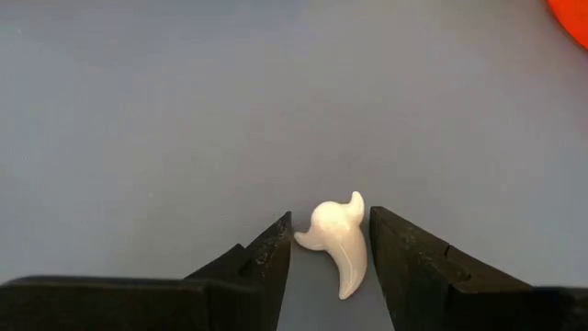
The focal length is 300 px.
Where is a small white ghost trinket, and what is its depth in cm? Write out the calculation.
Pixel: (337, 241)
Endpoints: (319, 205), (366, 267)
Apparent span = √((366 − 319)² + (267 − 205)²) = 78 px
Physical span ≈ 2.8 cm
Distance from the camera = focal length × physical span ÷ apparent span = 300 × 2.8 ÷ 78 = 10.8 cm
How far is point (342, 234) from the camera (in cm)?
10.6
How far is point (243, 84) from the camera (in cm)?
12.7
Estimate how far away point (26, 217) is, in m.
0.104
